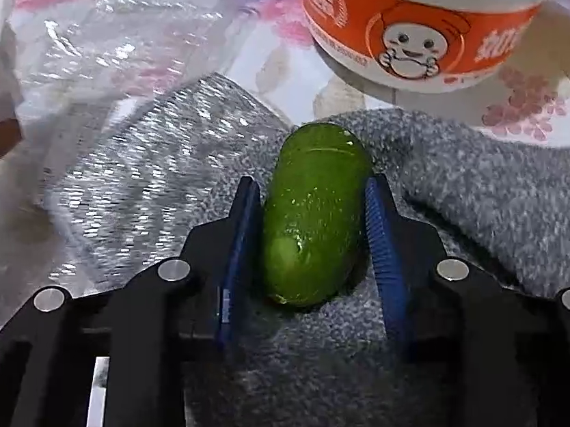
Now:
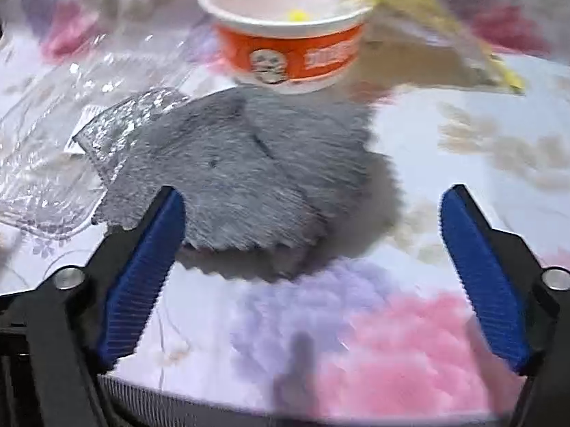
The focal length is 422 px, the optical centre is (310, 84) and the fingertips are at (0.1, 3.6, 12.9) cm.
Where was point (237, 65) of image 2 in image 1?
[339, 36]
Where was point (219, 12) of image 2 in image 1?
out of view
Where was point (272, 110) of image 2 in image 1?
[518, 191]
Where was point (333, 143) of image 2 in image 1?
out of view
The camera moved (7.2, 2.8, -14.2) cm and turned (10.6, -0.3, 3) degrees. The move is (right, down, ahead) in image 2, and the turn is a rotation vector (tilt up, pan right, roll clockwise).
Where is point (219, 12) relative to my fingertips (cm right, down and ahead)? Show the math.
Same point in image 1: out of view, so can't triangulate
Estimated depth ~ 29.4 cm
Right of the camera ~ -6.5 cm
Down from the camera ~ -5.2 cm
From the fingertips = (right, down, depth) - fingertips = (-6.5, -5.2, 29.4) - (0.1, 3.6, 12.9) = (-6.6, -8.8, 16.5) cm
Would closing now pinch that exact spot? no
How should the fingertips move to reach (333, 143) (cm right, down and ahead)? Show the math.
Same point in image 1: out of view, so can't triangulate
Estimated depth ~ 19.3 cm
Right of the camera = (x - centre x) * depth / focal length = (333 - 310) * 19.3 / 422 = 1.1 cm
Down from the camera = (y - centre y) * depth / focal length = (143 - 84) * 19.3 / 422 = 2.7 cm
From the fingertips = (right, down, depth) - fingertips = (1.1, 2.7, 19.3) - (0.1, 3.6, 12.9) = (1.0, -0.9, 6.4) cm
Would closing now pinch that exact spot? no
